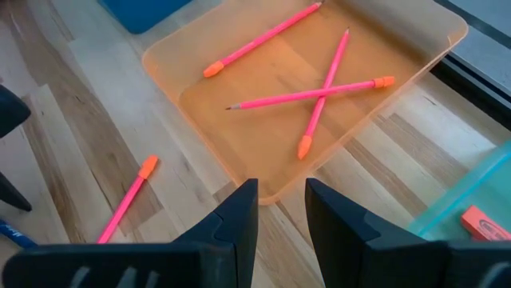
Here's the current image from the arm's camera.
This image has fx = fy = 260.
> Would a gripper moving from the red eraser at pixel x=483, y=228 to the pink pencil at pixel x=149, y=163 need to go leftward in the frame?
yes
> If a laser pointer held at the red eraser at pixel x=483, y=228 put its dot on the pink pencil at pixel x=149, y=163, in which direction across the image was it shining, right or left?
left
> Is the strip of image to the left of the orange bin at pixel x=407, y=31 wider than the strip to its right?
yes
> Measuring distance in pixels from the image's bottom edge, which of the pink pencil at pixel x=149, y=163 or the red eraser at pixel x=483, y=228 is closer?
the red eraser
